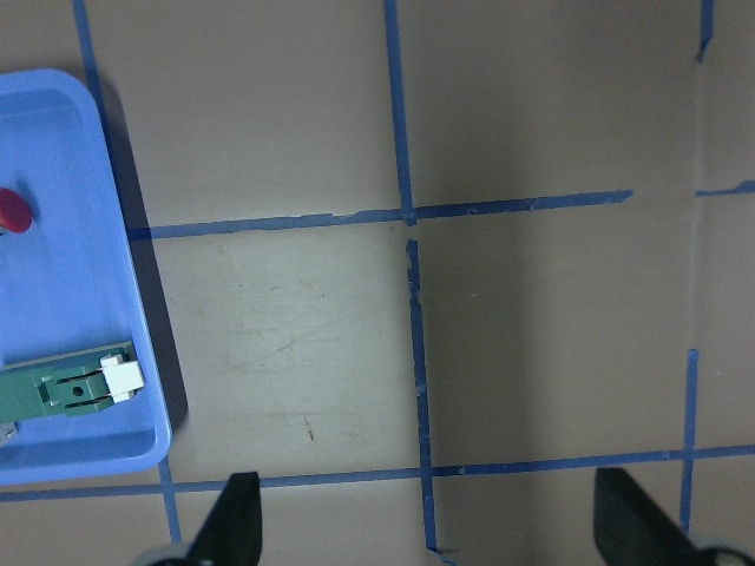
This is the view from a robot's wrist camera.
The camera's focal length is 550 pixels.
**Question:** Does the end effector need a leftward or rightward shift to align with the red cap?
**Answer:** left

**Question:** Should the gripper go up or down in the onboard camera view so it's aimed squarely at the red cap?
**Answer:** up

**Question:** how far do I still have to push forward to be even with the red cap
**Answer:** 28.4 cm

